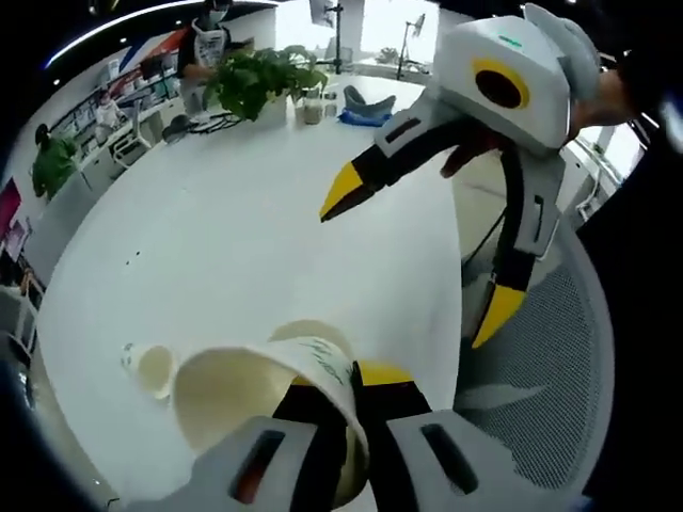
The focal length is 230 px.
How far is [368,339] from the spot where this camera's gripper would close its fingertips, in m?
0.149

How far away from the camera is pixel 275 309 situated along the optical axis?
0.914ft

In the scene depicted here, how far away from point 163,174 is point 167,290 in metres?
0.460

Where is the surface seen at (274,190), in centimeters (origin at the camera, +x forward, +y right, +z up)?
(42.2, -14.4, 13.2)

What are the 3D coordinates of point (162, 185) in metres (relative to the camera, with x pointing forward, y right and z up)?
(0.453, -0.517, 0.200)

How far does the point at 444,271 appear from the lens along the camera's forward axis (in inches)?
12.76

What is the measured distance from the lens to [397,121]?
0.135 m

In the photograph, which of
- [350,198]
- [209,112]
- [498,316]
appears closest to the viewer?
[498,316]

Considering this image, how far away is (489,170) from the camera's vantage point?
214.5 centimetres

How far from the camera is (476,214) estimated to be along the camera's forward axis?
165.3 cm

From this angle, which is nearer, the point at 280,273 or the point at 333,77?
the point at 280,273

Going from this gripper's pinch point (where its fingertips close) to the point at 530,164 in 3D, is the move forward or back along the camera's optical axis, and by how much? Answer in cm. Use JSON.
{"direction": "back", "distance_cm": 3.2}

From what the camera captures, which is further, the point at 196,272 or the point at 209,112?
the point at 209,112

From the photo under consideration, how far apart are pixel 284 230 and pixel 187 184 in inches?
13.58

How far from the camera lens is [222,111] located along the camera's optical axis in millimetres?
790

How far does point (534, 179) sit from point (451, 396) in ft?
0.822

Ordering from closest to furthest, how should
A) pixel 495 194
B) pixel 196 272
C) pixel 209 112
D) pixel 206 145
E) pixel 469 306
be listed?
pixel 196 272, pixel 469 306, pixel 206 145, pixel 209 112, pixel 495 194

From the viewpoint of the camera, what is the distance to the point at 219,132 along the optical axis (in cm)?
63.7

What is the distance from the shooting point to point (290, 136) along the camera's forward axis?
1.899 ft

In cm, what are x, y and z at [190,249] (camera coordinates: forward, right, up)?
(32.9, -27.6, 1.3)

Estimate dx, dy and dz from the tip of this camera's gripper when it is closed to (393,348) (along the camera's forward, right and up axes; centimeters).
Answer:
(13.1, 5.9, -6.1)

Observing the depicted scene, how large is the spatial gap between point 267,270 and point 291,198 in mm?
159

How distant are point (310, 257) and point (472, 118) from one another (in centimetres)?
27.4

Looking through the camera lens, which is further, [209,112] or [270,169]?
[209,112]

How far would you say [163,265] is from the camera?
0.307 m

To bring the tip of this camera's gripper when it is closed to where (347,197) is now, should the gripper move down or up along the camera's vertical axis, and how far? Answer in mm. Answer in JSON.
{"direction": "up", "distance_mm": 93}

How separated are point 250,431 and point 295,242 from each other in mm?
311
